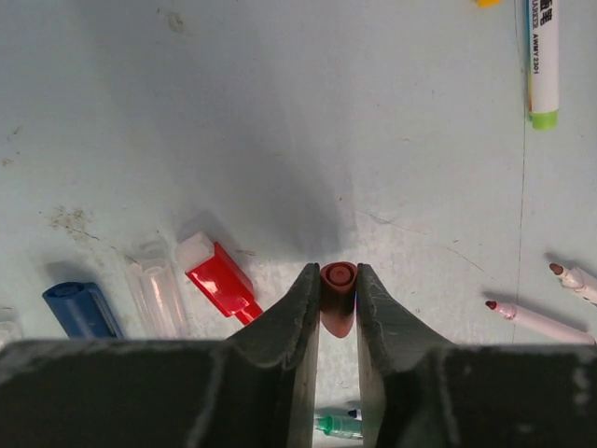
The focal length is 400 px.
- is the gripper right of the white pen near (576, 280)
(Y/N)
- N
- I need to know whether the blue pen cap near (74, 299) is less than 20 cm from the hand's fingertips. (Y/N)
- Y
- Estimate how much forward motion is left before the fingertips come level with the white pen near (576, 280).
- 0.9 in
